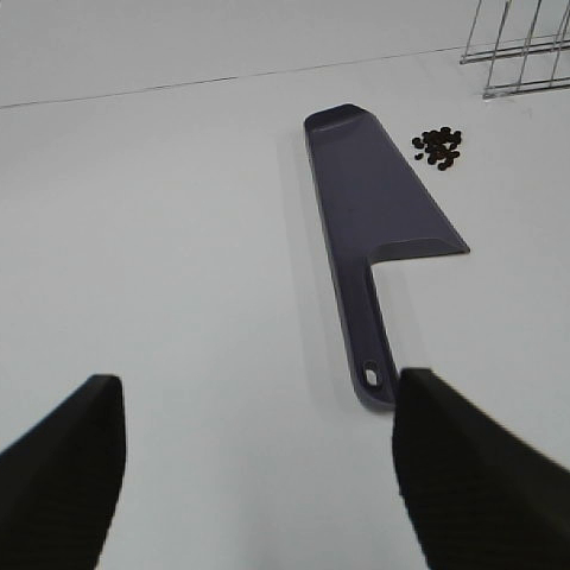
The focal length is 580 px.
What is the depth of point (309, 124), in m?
0.598
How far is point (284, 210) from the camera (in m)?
0.524
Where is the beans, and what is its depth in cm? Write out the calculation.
Pixel: (438, 145)
Opposite edges: (416, 149), (456, 149)
Size in the image = 456 - 416 = 40 px
Physical size ≈ 3.8 cm
Distance = focal length · physical size / size in the image = 580 · 3.8 / 40 = 55.1 cm
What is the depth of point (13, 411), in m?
0.410
